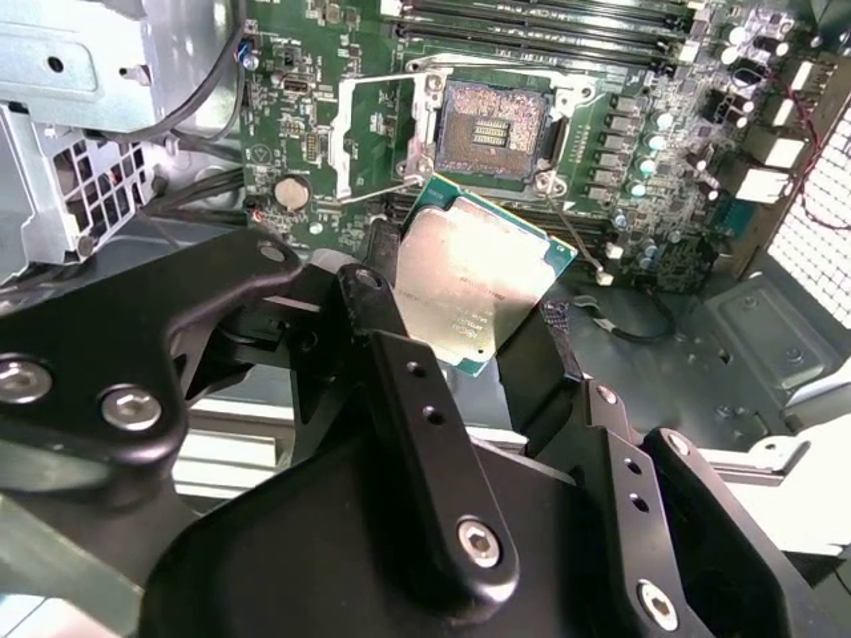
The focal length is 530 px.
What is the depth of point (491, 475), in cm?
8.4
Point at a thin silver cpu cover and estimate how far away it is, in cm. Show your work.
Position in the image: (476, 266)
Edges: (402, 246), (527, 314)
Size in the image = √((527 - 402)² + (314 - 246)²) = 142 px
True size ≈ 4.1 cm
Depth = focal length × true size / size in the image = 530 × 4.1 / 142 = 15.3 cm
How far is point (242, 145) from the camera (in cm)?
30.7
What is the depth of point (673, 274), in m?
0.350
